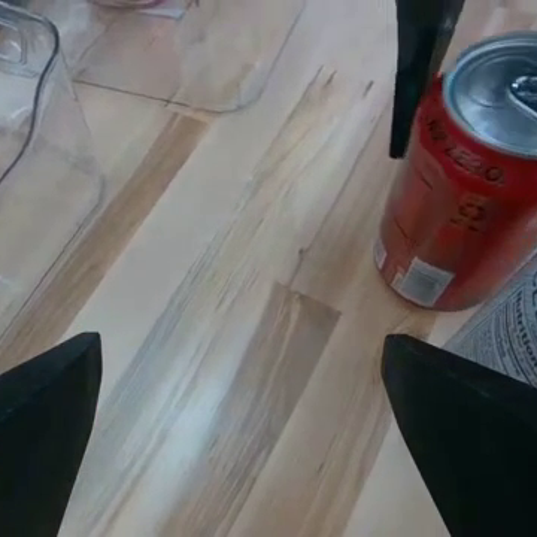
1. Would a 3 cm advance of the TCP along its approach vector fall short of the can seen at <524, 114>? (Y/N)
Y
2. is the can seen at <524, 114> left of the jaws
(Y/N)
N
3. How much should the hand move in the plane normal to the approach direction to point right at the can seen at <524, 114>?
9.5 cm to the right, 5.1 cm up
